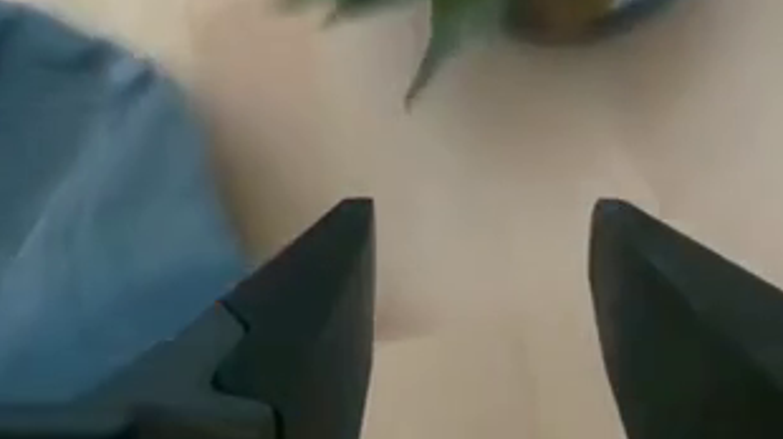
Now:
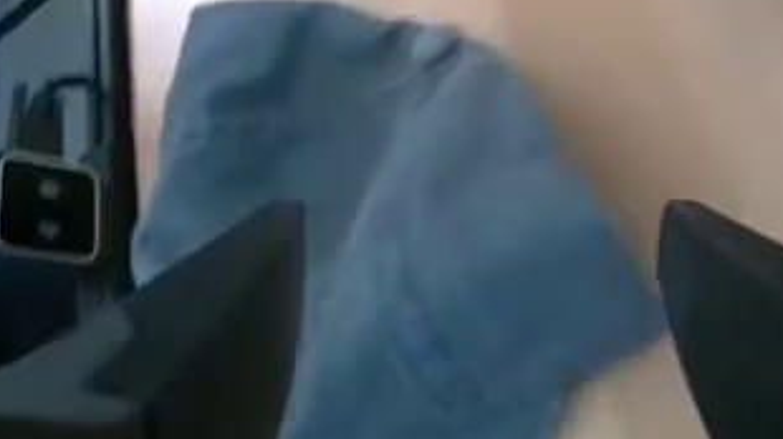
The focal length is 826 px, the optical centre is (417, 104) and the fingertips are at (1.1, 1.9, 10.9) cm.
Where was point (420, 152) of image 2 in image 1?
[98, 173]
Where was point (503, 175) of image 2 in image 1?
[164, 208]
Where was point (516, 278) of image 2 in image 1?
[160, 295]
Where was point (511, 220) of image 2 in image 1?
[162, 251]
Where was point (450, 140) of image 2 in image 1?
[126, 167]
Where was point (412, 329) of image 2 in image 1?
[67, 329]
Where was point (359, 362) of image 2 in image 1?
[14, 355]
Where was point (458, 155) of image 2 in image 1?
[130, 182]
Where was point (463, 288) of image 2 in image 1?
[116, 301]
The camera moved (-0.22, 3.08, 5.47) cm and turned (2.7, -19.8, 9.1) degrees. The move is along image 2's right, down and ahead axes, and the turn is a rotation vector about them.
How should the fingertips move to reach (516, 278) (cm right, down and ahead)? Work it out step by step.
In image 1: (160, 295)
Lens distortion: small
Corrected for the turn = (160, 295) rotated by (-2.7, 19.8, -9.1) degrees = (486, 343)
Shift in y = 343 - 278 = 65 px
Pixels from centre = 343 - 104 = 239 px
Depth = (focal length · move down - pixels from centre · move ahead) / shift = (826 · 3.08 - 239 · 5.47) / 65 = (2544.08 - 1307.33) / 65 = 1236.75 / 65 = 19.0 cm
Right of the camera = (x - centre x) · depth / focal length = (516 - 417) · 19.0 / 826 = 2.3 cm
Down from the camera = (y - centre y) · depth / focal length = (278 - 104) · 19.0 / 826 = 4.0 cm
From the fingertips = (right, down, depth) - fingertips = (2.3, 4.0, 19.0) - (1.1, 1.9, 10.9) = (1.2, 2.1, 8.1) cm
Would the fingertips close on that exact spot? no
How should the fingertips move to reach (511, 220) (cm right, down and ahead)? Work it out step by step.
In image 1: (162, 251)
Lens distortion: small
Corrected for the turn = (162, 251) rotated by (-2.7, 19.8, -9.1) degrees = (481, 300)
Shift in y = 300 - 220 = 80 px
Pixels from centre = 300 - 104 = 196 px
Depth = (focal length · move down - pixels from centre · move ahead) / shift = (826 · 3.08 - 196 · 5.47) / 80 = (2544.08 - 1072.12) / 80 = 1471.96 / 80 = 18.4 cm
Right of the camera = (x - centre x) · depth / focal length = (511 - 417) · 18.4 / 826 = 2.1 cm
Down from the camera = (y - centre y) · depth / focal length = (220 - 104) · 18.4 / 826 = 2.6 cm
From the fingertips = (right, down, depth) - fingertips = (2.1, 2.6, 18.4) - (1.1, 1.9, 10.9) = (1.0, 0.7, 7.5) cm
Would the fingertips close on that exact spot? no
